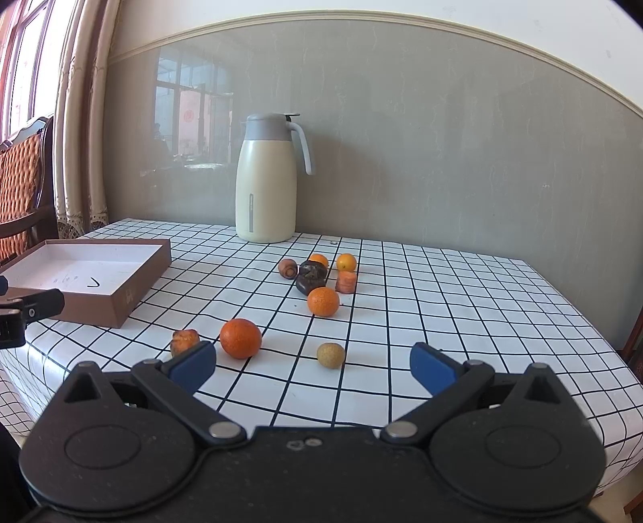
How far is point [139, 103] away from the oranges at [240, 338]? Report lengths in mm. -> Roughly 840 millimeters in a straight line.
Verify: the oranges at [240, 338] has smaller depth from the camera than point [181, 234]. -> Yes.
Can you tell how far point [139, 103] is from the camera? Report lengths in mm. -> Around 683 millimeters.
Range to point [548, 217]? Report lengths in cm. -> Maybe 59.6 centimeters.
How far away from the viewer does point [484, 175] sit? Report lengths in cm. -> It's roughly 60.4 centimeters from the lens.
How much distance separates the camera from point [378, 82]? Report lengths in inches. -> It's roughly 22.7 inches from the lens.
